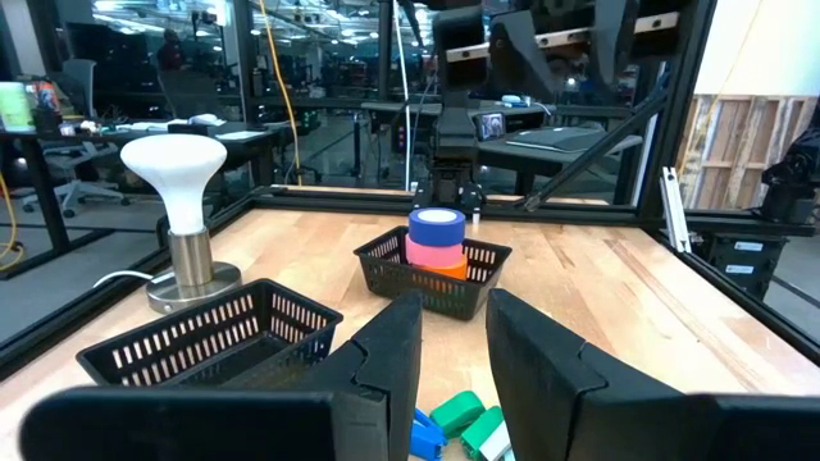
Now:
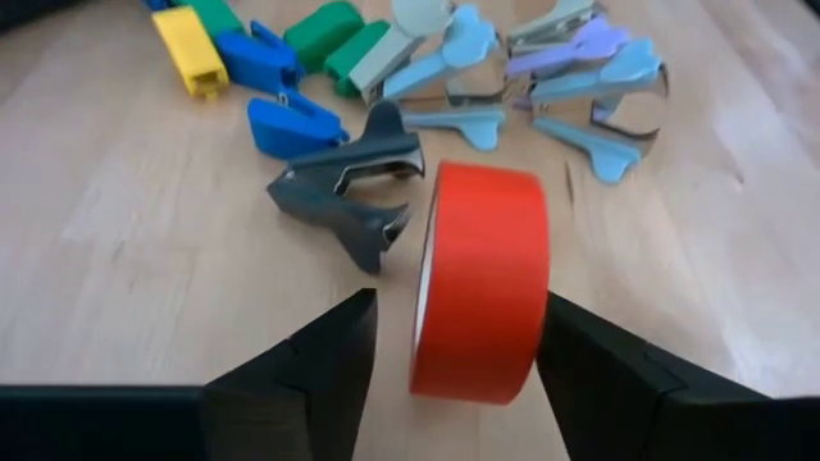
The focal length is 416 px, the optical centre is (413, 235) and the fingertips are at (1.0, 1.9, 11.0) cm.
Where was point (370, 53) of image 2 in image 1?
[494, 434]
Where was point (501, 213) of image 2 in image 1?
out of view
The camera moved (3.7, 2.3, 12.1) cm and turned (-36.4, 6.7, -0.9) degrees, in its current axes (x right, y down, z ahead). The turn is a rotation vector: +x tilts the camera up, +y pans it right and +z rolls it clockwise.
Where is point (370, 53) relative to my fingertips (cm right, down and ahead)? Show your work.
In image 1: (494, 434)
Lens distortion: small
Corrected for the turn = (494, 434) rotated by (36.4, -6.7, 0.9) degrees = (438, 155)
Disparity in y = 155 − 53 = 102 px
Pixels from centre = 155 − 235 = -80 px
Depth = (focal length × move down − pixels from centre × move ahead) / disparity = (416 × 2.3 − (-80) × 12.1) / 102 = (956.8 − (-968)) / 102 = 1924.8 / 102 = 18.9 cm
Right of the camera = (x − centre x) × depth / focal length = (370 − 413) × 18.9 / 416 = -2.0 cm
Down from the camera = (y − centre y) × depth / focal length = (53 − 235) × 18.9 / 416 = -8.3 cm
Offset = (right, down, depth) − fingertips = (-2.0, -8.3, 18.9) − (1.0, 1.9, 11.0) = (-3.0, -10.2, 7.9) cm
Between the fingers? no
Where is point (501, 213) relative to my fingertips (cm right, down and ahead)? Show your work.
In image 1: out of view, so can't triangulate
Depth ≈ 9.2 cm
Right of the camera = (x − centre x) × depth / focal length = (501 − 413) × 9.2 / 416 = 1.9 cm
Down from the camera = (y − centre y) × depth / focal length = (213 − 235) × 9.2 / 416 = -0.5 cm
Offset = (right, down, depth) − fingertips = (1.9, -0.5, 9.2) − (1.0, 1.9, 11.0) = (0.9, -2.4, -1.8) cm
Between the fingers? no
